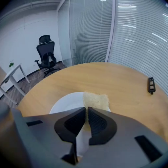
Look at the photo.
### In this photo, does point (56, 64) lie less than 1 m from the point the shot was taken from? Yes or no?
No.

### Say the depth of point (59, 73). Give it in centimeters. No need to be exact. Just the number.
26

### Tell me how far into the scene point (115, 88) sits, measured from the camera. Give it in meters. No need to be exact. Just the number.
0.18

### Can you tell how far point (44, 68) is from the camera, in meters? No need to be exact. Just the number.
1.22

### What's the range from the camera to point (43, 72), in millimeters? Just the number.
1630

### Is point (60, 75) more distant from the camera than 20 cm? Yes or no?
Yes.

